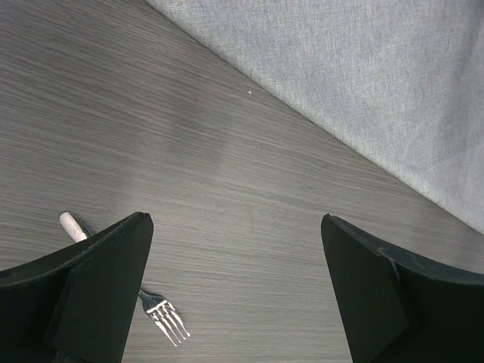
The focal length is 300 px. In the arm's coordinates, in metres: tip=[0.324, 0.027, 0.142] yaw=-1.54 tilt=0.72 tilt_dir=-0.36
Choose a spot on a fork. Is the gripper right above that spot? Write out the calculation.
Fork: pixel (156, 306)
Where the gripper would land: (191, 173)
Gap right in the image ≈ -0.037 m
Gap up in the image ≈ -0.132 m
Image right, in the arm's axes = (cos(yaw), sin(yaw)) = (cos(-1.54), sin(-1.54)) = (0.031, -1.000)
Image up, in the arm's axes = (-sin(yaw), cos(yaw)) = (1.000, 0.031)
Move = gap right × image right + gap up × image up = -0.037 × (0.031, -1.000) + (-0.132) × (1.000, 0.031) = (-0.133, 0.033) m
Target = tip + move = (0.324, 0.027) + (-0.133, 0.033) = (0.191, 0.060) m
Length of the move = √((-0.133)² + 0.033²) = 0.137 m
Lined up (within 0.02 m)? 0.137 ≥ 0.02, so no
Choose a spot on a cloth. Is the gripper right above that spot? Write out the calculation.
Cloth: pixel (386, 73)
Where the gripper would land: (191, 173)
Gap right in the image ≈ 0.205 m
Gap up in the image ≈ 0.095 m
Image right, in the arm's axes = (cos(yaw), sin(yaw)) = (cos(-1.54), sin(-1.54)) = (0.031, -1.000)
Image up, in the arm's axes = (-sin(yaw), cos(yaw)) = (1.000, 0.031)
Move = gap right × image right + gap up × image up = 0.205 × (0.031, -1.000) + 0.095 × (1.000, 0.031) = (0.101, -0.202) m
Target = tip + move = (0.324, 0.027) + (0.101, -0.202) = (0.425, -0.175) m
Length of the move = √(0.101² + (-0.202)²) = 0.226 m
Lined up (within 0.02 m)? 0.226 ≥ 0.02, so no
